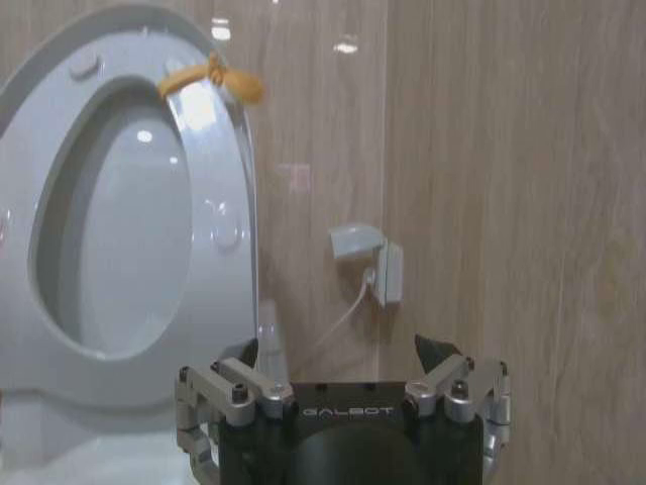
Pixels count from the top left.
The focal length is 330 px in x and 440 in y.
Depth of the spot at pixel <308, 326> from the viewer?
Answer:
Approx. 0.736 metres.
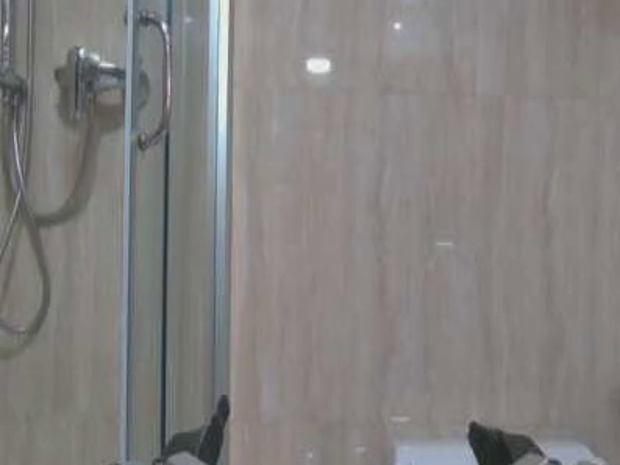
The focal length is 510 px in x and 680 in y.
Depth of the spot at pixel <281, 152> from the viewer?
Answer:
Approx. 1.171 metres.
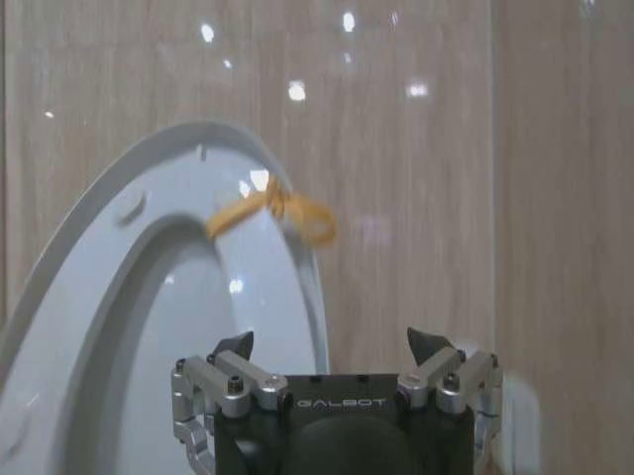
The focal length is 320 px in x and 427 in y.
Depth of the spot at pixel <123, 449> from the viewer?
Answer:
Approx. 0.380 metres.
